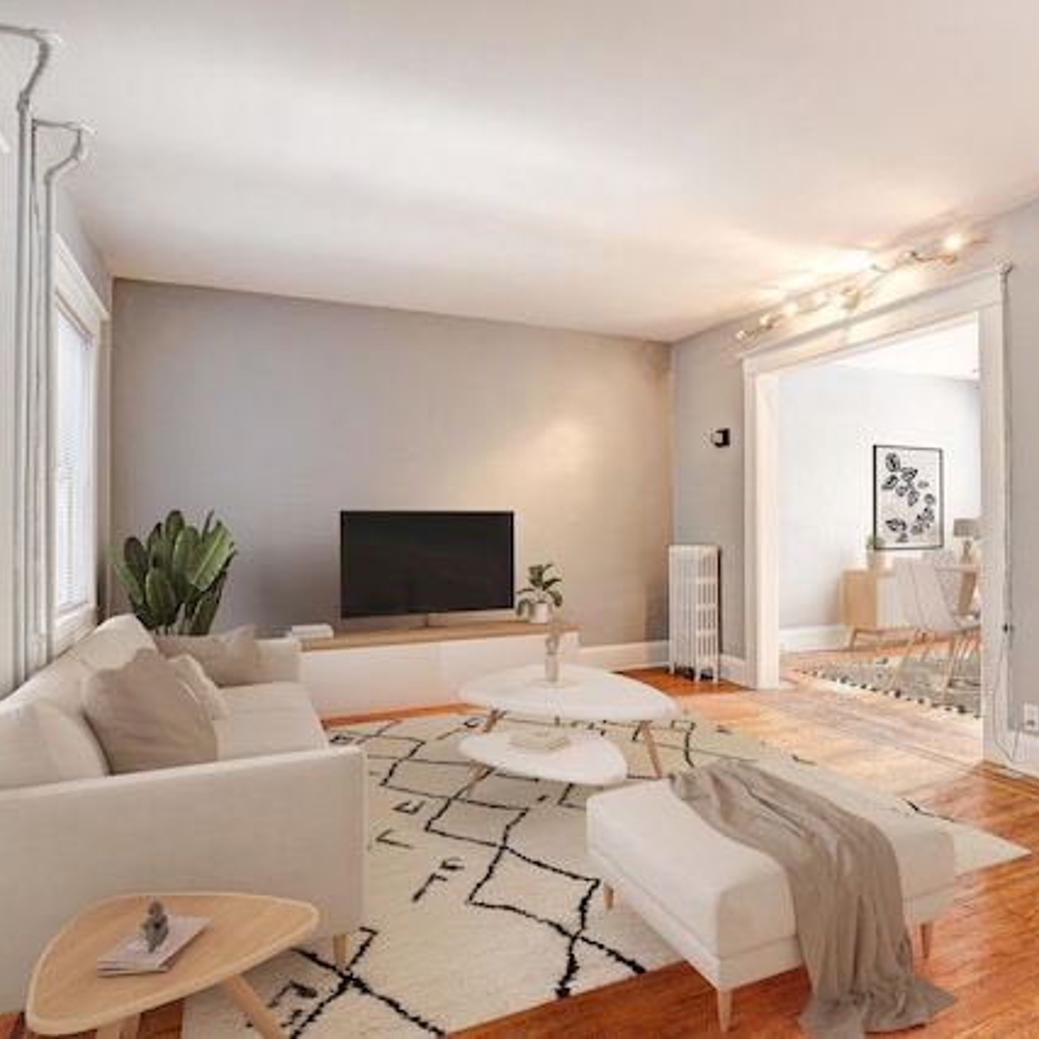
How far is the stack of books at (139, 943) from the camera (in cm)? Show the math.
Endpoints: (98, 970), (208, 919)
True size ≈ 22.8 cm
Size in the image = √((208 - 98)² + (970 - 919)²) = 121 px
Focal length ≈ 730 px
Depth = focal length × true size / size in the image = 730 × 22.8 / 121 = 137.6 cm
